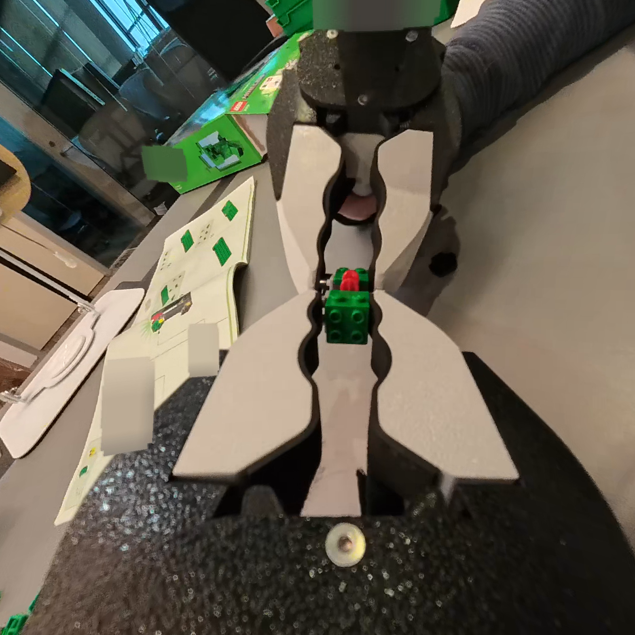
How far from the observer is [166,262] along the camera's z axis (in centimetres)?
47.4

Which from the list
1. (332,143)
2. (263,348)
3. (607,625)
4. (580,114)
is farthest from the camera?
(580,114)

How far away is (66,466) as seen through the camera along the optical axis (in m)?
0.309

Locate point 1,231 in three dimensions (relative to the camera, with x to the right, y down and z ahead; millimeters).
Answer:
(-2658, -728, 2993)

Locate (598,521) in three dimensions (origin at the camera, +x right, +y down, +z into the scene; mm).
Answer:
(49, 36, 53)

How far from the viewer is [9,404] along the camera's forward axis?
49.5 centimetres

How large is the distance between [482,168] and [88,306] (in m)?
0.518

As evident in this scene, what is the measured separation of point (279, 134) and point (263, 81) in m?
0.381

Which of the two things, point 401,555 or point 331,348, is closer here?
point 401,555

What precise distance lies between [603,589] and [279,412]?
6.3cm

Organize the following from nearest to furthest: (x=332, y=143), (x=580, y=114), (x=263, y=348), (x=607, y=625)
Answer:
(x=607, y=625) < (x=263, y=348) < (x=332, y=143) < (x=580, y=114)

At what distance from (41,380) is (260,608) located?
54.3 centimetres

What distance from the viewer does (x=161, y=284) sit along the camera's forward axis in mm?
437

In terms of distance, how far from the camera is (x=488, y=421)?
0.071 metres

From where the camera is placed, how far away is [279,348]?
96mm

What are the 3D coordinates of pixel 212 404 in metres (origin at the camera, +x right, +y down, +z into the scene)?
(-0.024, 0.021, 0.080)

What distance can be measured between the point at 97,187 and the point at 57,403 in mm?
3793

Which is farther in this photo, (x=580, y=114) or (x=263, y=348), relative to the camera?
(x=580, y=114)

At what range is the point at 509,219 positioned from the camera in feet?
0.597

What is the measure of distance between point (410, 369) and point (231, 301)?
223mm

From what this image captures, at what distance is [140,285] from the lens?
49.0 cm

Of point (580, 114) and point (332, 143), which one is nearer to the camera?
point (332, 143)

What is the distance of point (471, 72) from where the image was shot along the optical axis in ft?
0.696
